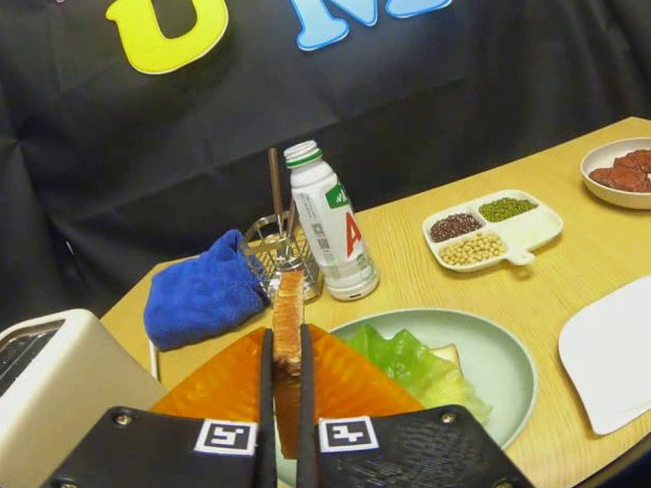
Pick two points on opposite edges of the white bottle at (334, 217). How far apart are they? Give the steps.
Real size: about 5.9 cm
Edge pixels: (303, 230), (353, 211)
Size in pixels = sqrt((353 - 303)^2 + (230 - 211)^2) = 53 px
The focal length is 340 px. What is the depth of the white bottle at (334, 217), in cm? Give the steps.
Distance from the camera = focal length * real size / size in pixels = 340 * 5.9 / 53 = 37.8 cm
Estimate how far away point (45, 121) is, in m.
0.766
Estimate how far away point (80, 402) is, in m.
0.117
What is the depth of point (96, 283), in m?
0.910
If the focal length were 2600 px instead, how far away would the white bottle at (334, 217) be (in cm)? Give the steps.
Distance from the camera = focal length * real size / size in pixels = 2600 * 5.9 / 53 = 289.4 cm
